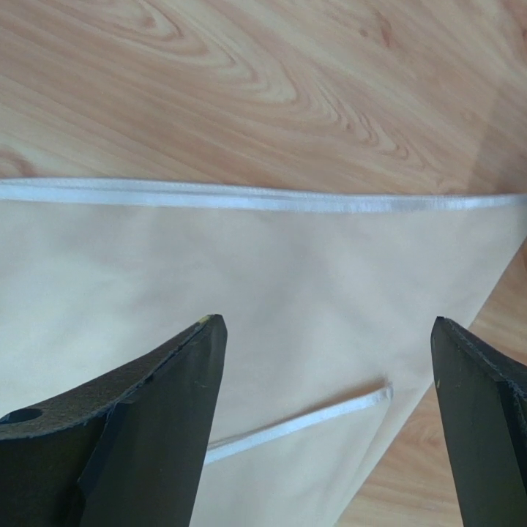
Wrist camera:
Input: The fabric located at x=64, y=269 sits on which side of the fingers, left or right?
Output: left
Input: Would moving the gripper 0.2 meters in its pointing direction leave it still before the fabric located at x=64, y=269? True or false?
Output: false
